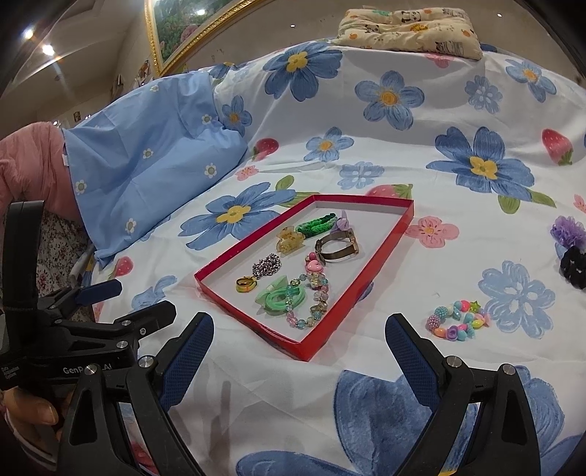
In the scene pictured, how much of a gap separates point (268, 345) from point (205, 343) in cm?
9.1

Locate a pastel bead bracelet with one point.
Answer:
(311,304)

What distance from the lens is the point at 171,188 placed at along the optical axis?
0.601 m

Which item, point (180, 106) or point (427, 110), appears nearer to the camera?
point (427, 110)

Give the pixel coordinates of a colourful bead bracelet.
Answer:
[457,320]

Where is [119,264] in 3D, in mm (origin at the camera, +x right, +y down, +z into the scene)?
(-431, 32, 420)

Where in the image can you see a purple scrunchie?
(569,227)

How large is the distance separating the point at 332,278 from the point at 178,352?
0.208 meters

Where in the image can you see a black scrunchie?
(573, 266)

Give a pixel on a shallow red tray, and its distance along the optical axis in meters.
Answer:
(388, 241), 0.253 meters

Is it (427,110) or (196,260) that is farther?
(427,110)

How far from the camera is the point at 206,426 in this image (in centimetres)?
12.0

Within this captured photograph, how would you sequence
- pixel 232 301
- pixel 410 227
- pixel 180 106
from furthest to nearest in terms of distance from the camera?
pixel 180 106, pixel 410 227, pixel 232 301

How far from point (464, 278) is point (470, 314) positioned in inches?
2.15

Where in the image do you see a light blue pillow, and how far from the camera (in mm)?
(146, 157), 656 mm

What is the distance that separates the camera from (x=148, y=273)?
0.370 meters

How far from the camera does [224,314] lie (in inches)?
8.77

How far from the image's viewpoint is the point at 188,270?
34.5 centimetres

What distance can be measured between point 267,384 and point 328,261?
7.32 inches

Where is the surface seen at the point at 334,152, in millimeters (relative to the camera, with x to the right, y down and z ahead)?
(101, -269, 564)

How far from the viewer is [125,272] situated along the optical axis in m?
0.388

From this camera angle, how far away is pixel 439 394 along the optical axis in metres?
0.054

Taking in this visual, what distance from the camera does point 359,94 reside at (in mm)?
476
